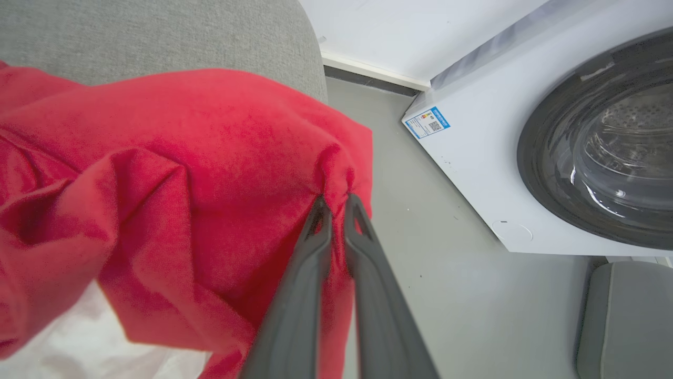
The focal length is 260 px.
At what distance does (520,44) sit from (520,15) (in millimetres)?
73

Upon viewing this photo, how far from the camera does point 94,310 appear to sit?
12.8 cm

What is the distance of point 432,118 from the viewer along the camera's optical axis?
2.224ft

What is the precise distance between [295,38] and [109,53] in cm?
14.3

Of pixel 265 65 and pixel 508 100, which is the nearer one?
pixel 265 65

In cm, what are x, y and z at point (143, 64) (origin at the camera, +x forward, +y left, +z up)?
(15.5, 11.9, 7.6)

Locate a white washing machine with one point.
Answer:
(552, 137)

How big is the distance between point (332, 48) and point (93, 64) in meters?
0.494

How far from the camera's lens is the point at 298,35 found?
237mm

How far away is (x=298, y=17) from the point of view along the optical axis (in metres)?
0.245

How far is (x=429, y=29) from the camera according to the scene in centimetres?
52.8

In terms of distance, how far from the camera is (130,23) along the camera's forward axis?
0.511ft

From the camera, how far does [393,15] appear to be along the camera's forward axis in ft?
1.597

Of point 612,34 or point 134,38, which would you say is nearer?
point 134,38

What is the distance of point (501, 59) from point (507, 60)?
19 millimetres

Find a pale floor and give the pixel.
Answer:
(447, 294)

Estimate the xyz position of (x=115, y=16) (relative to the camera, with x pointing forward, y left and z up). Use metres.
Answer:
(0.152, 0.137, 0.107)

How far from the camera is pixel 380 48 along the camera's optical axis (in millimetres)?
568

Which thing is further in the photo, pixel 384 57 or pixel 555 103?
pixel 384 57

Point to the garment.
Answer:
(174, 174)
